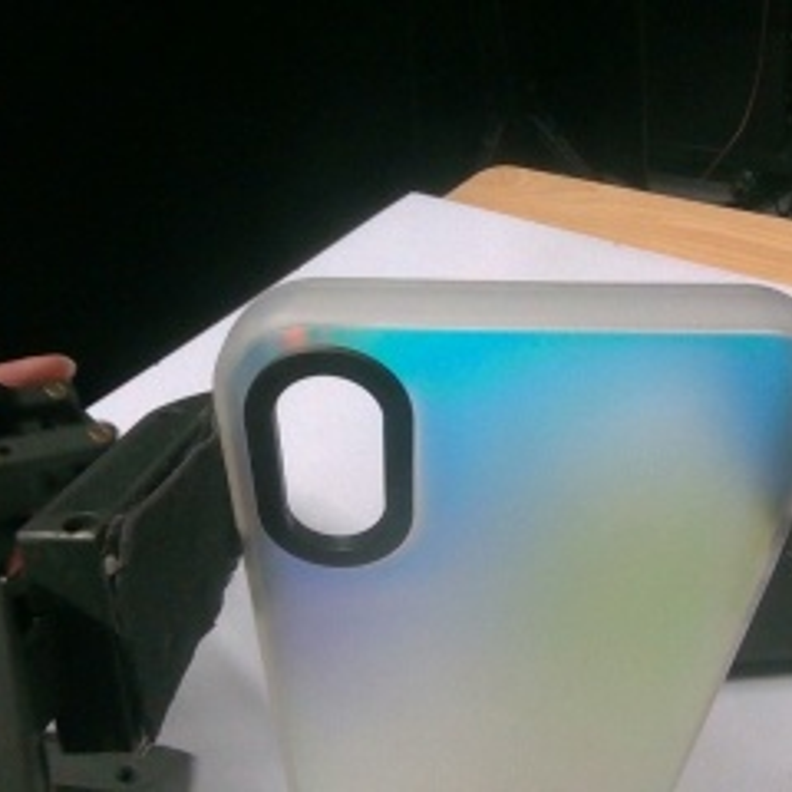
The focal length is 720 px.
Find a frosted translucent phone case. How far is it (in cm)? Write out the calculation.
Pixel: (503, 635)
Opposite edges: (245, 536), (783, 536)
Size in the image = 783 - 245 = 538 px
Real size ~ 6.4 cm
Distance from the camera = focal length * real size / size in the image = 720 * 6.4 / 538 = 8.6 cm
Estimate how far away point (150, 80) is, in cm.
92.9
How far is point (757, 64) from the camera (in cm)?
130.2
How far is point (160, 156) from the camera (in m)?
0.968
